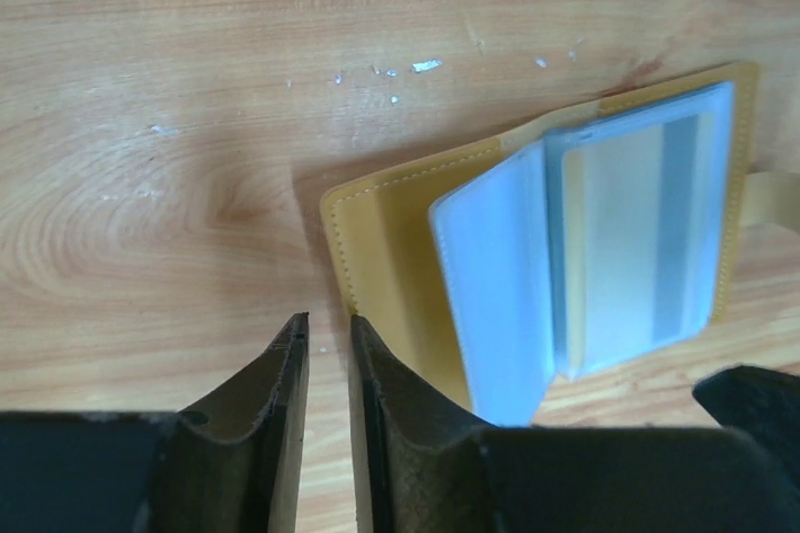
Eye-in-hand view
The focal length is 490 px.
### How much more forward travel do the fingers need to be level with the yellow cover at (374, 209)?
The yellow cover at (374, 209) is 3.0 cm ahead.

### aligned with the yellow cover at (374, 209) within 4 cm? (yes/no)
yes

